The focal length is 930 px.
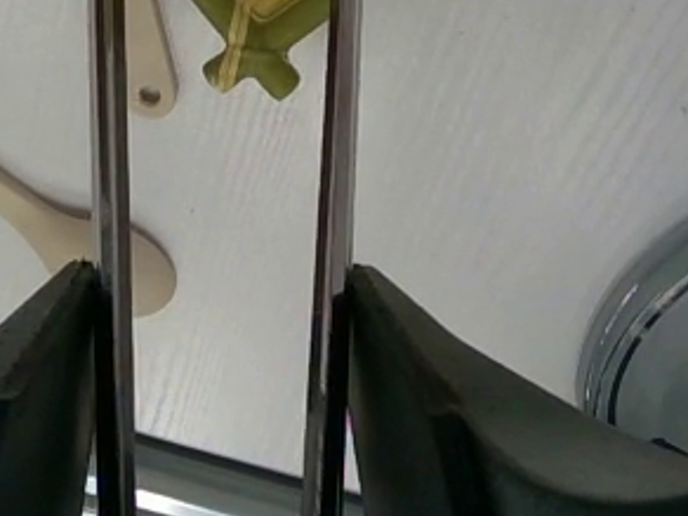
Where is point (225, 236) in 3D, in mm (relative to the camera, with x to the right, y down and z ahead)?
(-37, -7, 285)

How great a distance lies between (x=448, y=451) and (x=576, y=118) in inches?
7.74

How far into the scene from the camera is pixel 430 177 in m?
0.275

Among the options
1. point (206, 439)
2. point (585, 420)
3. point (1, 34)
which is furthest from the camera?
point (206, 439)

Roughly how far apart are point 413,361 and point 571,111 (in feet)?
0.578

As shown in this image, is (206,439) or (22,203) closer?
(22,203)

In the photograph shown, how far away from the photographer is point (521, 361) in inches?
12.33

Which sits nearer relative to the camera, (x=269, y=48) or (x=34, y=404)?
(x=34, y=404)

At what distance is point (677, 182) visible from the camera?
0.277 metres

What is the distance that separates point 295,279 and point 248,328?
2.5 cm

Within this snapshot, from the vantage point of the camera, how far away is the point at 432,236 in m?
0.286

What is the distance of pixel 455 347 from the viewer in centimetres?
11.1

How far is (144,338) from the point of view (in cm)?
30.7

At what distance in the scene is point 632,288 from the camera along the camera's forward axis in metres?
0.291

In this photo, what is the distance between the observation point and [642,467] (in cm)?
7.5

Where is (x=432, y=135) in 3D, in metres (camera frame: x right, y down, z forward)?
(0.025, -0.035, 0.267)

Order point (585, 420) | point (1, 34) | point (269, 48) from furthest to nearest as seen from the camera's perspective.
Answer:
point (1, 34)
point (269, 48)
point (585, 420)

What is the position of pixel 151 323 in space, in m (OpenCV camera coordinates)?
(-0.064, 0.022, 0.304)

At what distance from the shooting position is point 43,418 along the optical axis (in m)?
0.103

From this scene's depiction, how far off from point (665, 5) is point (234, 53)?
0.115m

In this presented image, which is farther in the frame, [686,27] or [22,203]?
[22,203]

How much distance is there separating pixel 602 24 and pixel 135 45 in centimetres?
12.6

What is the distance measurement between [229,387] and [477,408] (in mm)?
235
